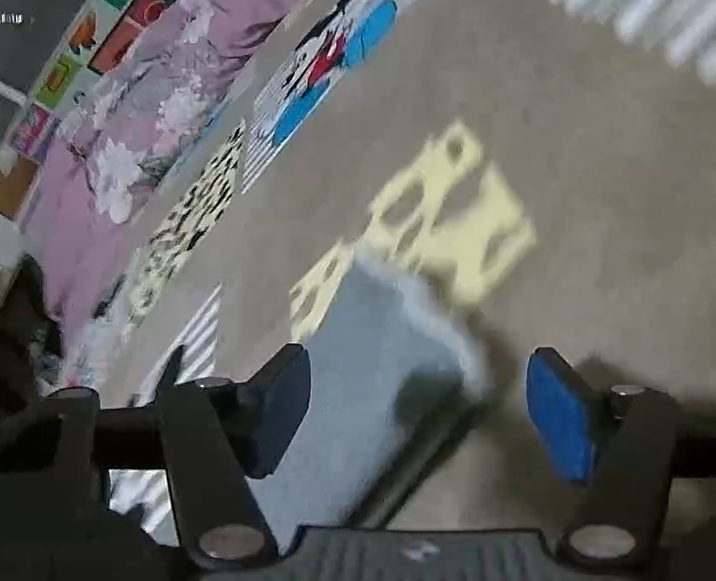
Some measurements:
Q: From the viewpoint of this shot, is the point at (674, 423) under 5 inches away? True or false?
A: True
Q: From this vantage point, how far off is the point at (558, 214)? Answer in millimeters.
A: The depth is 208 millimeters.
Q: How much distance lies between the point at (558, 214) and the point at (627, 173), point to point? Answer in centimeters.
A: They're about 2.9 centimeters apart.
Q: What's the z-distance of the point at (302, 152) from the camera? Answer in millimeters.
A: 510 millimeters, roughly.
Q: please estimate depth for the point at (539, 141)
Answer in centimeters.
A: Its depth is about 24.0 centimeters.
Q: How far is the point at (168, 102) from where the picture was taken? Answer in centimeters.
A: Depth: 127.4 centimeters.
